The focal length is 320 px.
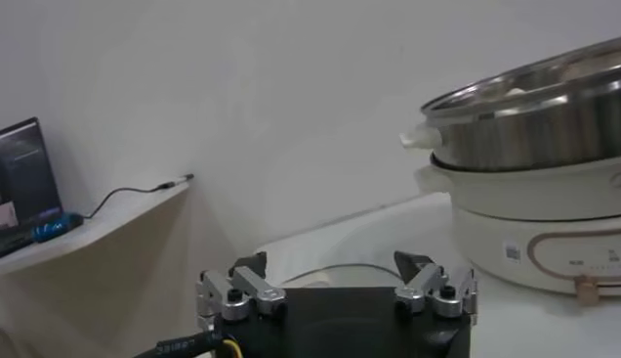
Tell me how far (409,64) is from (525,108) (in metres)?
0.426

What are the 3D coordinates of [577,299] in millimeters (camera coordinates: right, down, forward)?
(259, 117, 304)

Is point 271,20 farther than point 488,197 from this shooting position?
Yes

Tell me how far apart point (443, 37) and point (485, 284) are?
492 mm

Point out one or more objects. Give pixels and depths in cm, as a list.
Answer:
- steamer (536, 126): 28.0 cm

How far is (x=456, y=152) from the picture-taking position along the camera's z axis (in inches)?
14.23

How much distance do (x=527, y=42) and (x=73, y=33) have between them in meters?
0.988

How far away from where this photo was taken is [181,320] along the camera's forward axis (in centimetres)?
89.9

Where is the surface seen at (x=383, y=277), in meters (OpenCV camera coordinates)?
(0.110, 0.149, 0.483)

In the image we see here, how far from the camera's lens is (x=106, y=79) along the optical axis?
2.486 ft

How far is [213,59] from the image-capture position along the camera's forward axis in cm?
71.5

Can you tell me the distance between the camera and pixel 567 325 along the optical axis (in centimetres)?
29.9

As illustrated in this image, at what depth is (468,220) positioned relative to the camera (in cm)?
39.1

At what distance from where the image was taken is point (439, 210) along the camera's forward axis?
0.632m

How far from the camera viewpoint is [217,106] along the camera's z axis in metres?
0.740

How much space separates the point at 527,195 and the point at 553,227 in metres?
0.038

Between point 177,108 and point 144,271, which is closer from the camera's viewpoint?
point 177,108

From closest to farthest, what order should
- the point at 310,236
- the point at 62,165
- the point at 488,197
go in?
the point at 488,197, the point at 310,236, the point at 62,165
